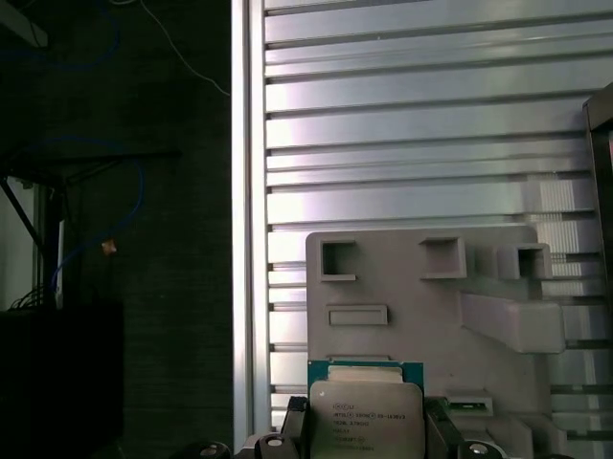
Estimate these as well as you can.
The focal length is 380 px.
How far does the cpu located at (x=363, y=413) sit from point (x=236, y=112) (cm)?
34.9 cm
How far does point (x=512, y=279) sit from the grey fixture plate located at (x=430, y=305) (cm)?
8.3 cm
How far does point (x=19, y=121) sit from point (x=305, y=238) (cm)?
159.3 cm
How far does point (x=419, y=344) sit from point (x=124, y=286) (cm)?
125.4 cm
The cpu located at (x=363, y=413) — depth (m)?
0.143 m
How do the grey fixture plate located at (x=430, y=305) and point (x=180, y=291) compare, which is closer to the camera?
the grey fixture plate located at (x=430, y=305)
